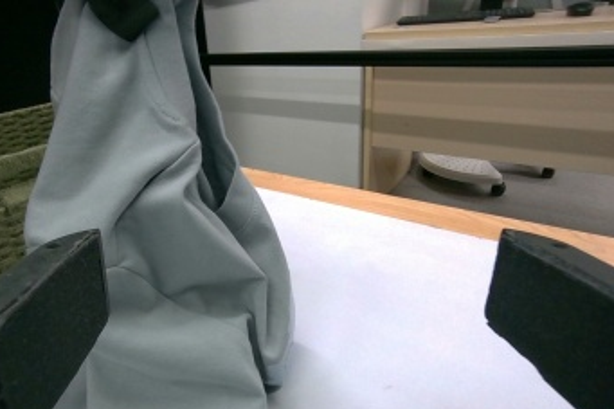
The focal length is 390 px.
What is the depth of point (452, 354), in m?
0.271
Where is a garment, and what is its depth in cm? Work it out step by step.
Pixel: (168, 244)
Endpoints: (26, 216), (269, 216)
Span in the image = 269 - 26 = 243 px
True span ~ 13.7 cm
Distance = focal length * true span / span in the image = 390 * 13.7 / 243 = 22.0 cm
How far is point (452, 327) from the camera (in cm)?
29.3
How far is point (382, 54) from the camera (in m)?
1.043
